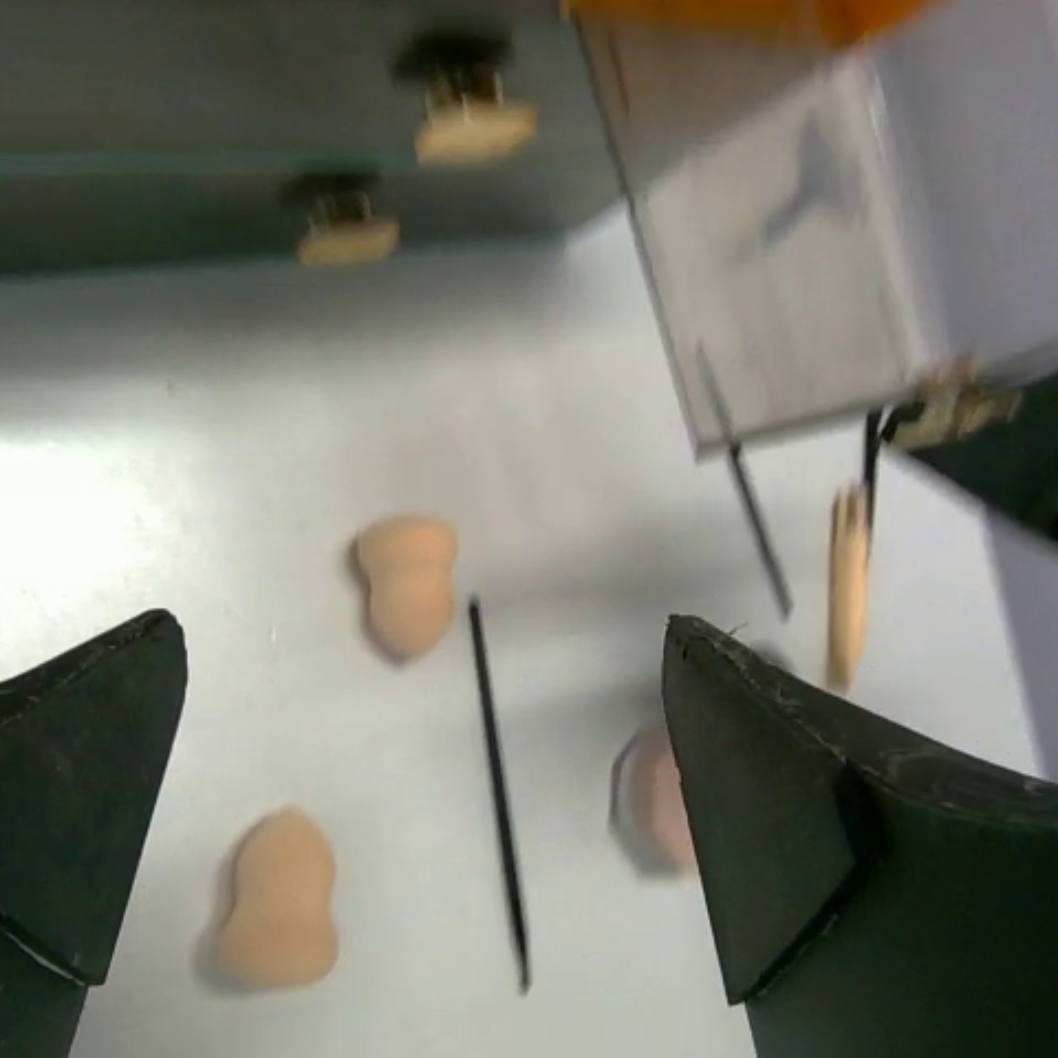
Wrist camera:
Would you mind estimating how wide the sponges is?
(A) 3.4 cm
(B) 5.4 cm
(C) 2.1 cm
A

What's the overall length of the sponges?
(A) 2.4 cm
(B) 5.5 cm
(C) 3.6 cm
(D) 8.3 cm
B

